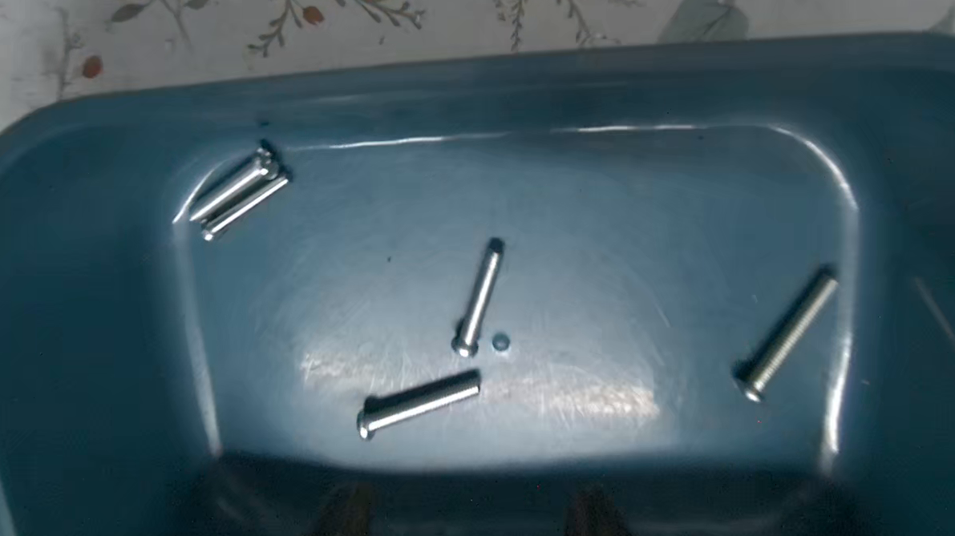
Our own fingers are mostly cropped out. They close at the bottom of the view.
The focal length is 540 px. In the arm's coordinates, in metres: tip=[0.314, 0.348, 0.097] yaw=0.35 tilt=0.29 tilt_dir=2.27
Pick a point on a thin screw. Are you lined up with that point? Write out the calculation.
Thin screw: pixel (469, 329)
Where the gripper would land: (505, 322)
Offset right in the image ~ -0.011 m
Offset up in the image ~ -0.001 m
Image right, in the arm's axes = (cos(yaw), sin(yaw)) = (cos(0.35), sin(0.35)) = (0.939, 0.343)
Image up, in the arm's axes = (-sin(yaw), cos(yaw)) = (-0.343, 0.939)
Move = offset right * image right + offset up * image up = -0.011 * (0.939, 0.343) + (-0.001) * (-0.343, 0.939) = (-0.010, -0.005) m
Target = tip + move = (0.314, 0.348) + (-0.010, -0.005) = (0.304, 0.343) m
Distance to move = sqrt((-0.010)**2 + (-0.005)**2) = 0.011 m
Lined up (within 0.02 m)? 0.011 < 0.02, so yes
